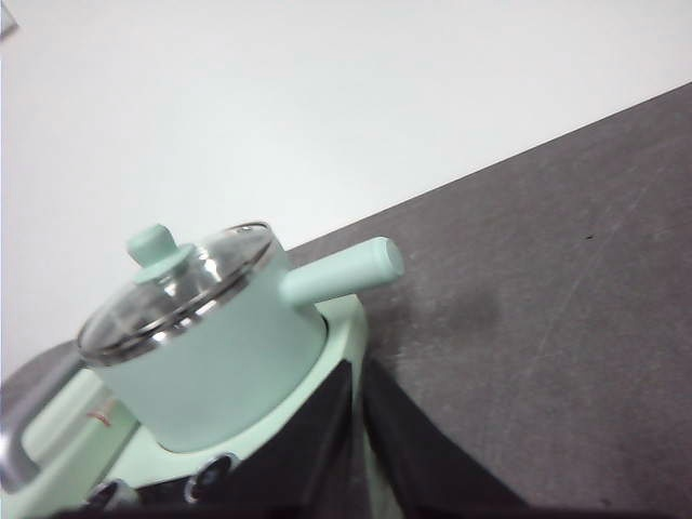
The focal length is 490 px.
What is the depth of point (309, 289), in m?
0.330
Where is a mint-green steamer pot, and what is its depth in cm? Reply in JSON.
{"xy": [214, 332], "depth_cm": 30.3}
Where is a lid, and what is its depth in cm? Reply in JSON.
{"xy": [178, 283], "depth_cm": 33.1}
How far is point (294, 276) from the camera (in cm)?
33.8
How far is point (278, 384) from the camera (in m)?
0.328
